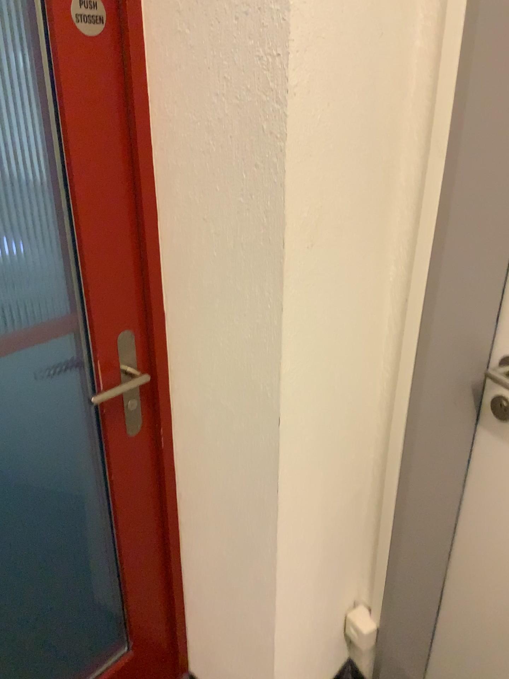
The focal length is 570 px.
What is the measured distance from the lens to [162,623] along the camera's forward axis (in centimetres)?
143

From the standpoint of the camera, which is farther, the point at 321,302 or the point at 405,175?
the point at 405,175

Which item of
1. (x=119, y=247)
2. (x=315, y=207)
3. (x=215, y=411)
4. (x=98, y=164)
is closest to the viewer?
(x=315, y=207)

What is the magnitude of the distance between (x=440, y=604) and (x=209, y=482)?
68 cm

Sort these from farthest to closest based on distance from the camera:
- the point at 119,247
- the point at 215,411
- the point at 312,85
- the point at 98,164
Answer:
the point at 215,411 → the point at 119,247 → the point at 98,164 → the point at 312,85

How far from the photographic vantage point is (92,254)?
969mm

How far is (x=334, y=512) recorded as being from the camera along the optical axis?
1.21 metres

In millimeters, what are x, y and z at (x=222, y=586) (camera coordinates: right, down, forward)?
(-68, 565, 1260)

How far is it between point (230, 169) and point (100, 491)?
0.83m

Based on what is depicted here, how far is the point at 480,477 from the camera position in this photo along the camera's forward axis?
1198 millimetres

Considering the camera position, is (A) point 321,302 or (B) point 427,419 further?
(B) point 427,419

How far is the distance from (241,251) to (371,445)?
0.59 m

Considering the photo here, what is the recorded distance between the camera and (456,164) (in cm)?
89

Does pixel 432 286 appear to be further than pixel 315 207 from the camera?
Yes

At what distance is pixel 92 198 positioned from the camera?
3.08 feet

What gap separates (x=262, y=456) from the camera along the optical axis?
1007 mm

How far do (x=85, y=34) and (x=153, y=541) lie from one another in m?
1.03

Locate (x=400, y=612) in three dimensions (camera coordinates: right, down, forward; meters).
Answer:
(0.35, 0.66, 1.33)

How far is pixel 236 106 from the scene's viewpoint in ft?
2.63

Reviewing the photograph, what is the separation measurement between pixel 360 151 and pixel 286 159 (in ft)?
0.61

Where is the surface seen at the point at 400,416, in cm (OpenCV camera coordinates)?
(29, 17, 113)

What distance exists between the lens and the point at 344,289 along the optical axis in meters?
0.99

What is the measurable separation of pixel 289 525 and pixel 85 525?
1247 millimetres
